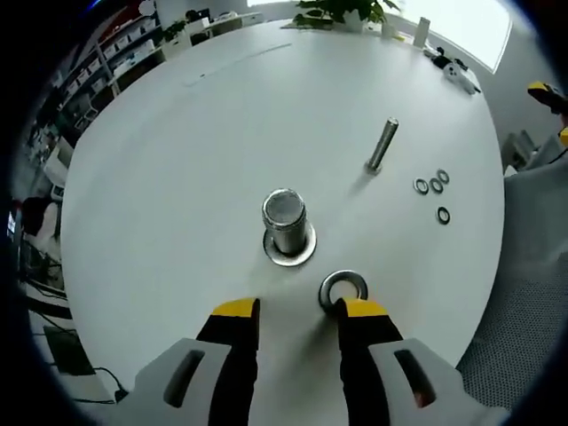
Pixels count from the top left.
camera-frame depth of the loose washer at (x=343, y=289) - 0.130 m
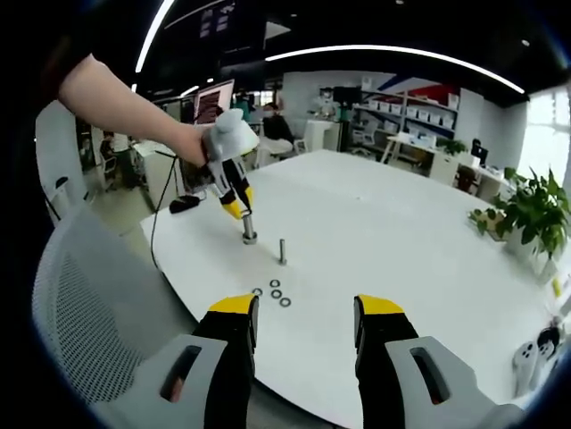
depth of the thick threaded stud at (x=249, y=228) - 0.402 m
